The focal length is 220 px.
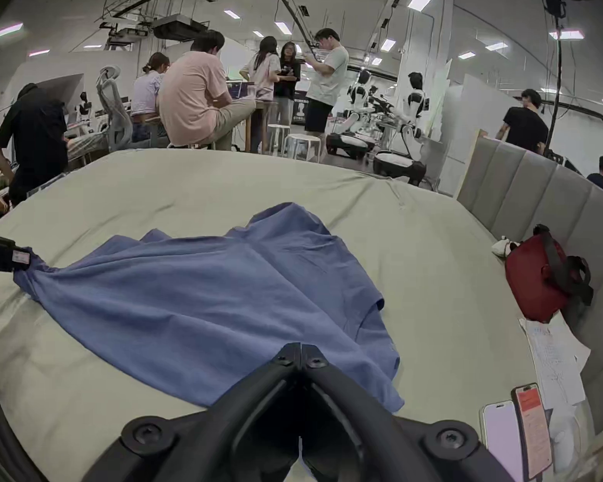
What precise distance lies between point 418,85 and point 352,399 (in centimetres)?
320.0

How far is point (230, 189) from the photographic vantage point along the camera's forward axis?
0.573m

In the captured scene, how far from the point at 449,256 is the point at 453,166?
2.771 meters

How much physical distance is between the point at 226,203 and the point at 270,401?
0.490m

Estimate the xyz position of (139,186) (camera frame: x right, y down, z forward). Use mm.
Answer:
(-497, -172, 545)

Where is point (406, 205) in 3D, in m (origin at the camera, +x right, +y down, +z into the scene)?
(0.347, -0.119, 0.670)

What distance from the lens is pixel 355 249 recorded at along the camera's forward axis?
0.417m

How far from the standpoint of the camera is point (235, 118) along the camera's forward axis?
1339 mm

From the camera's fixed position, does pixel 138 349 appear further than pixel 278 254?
No

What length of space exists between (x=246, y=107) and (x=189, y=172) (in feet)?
3.352

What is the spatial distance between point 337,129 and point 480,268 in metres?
3.558

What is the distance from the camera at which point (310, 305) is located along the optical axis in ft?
0.827

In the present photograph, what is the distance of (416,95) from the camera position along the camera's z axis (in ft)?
6.711

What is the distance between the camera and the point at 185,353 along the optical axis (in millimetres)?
193

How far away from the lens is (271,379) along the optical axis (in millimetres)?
74

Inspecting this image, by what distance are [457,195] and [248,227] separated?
100.5 centimetres

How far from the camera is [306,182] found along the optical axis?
0.695 metres

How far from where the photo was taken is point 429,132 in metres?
2.671

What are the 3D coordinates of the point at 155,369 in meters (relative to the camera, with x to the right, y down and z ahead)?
(-0.154, 0.134, 0.171)

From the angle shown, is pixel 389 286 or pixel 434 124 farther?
pixel 434 124

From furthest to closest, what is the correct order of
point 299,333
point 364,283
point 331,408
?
1. point 364,283
2. point 299,333
3. point 331,408

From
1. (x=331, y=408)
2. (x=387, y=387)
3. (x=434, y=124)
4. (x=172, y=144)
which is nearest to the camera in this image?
(x=331, y=408)

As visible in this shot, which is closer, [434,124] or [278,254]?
[278,254]
